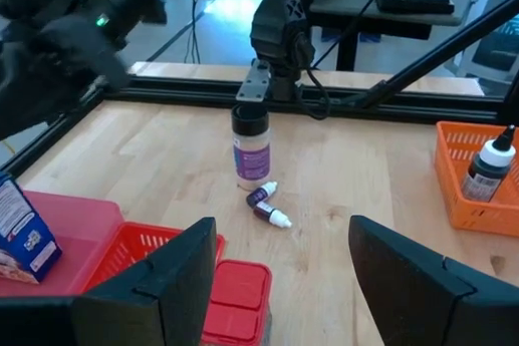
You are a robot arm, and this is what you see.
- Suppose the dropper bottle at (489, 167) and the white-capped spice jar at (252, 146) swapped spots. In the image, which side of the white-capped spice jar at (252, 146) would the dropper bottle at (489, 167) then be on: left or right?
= left
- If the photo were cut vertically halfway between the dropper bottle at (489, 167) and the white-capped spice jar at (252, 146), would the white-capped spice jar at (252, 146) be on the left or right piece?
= left
